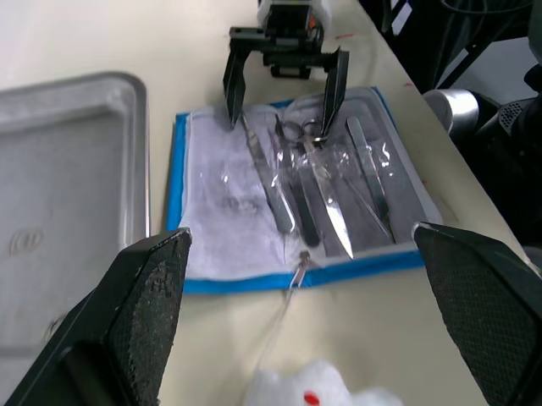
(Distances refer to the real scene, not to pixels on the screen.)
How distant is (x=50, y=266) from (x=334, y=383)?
19.7 cm

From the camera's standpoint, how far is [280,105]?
28.9 centimetres

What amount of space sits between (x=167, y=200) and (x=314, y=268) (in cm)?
11.7

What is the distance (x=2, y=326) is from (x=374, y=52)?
0.374 meters

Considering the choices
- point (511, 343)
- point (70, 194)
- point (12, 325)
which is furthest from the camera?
point (70, 194)

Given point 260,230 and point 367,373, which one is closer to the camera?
point 367,373

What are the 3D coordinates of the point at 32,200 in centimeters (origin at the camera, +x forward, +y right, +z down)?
(25.7, -18.7, -0.2)

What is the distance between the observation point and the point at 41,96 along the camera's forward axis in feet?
0.985

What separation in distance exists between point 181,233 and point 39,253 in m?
0.199

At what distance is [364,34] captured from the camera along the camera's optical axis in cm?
34.8

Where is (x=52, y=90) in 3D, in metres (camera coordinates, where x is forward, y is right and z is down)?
(0.299, -0.200, -0.102)

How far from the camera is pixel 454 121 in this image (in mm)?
406

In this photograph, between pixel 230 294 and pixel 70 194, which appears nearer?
pixel 230 294

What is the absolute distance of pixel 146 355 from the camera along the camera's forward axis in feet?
0.218

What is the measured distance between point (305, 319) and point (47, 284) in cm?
17.1

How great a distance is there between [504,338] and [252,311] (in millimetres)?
145

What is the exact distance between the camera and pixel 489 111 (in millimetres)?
413

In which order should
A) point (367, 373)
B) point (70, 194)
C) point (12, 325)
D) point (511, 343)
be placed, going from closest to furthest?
point (511, 343)
point (367, 373)
point (12, 325)
point (70, 194)

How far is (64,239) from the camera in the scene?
0.769ft

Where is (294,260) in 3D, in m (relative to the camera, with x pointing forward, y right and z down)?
(0.204, 0.013, 0.035)

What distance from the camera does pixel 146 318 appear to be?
0.220ft

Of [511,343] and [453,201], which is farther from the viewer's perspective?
[453,201]

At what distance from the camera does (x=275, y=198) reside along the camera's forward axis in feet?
0.746
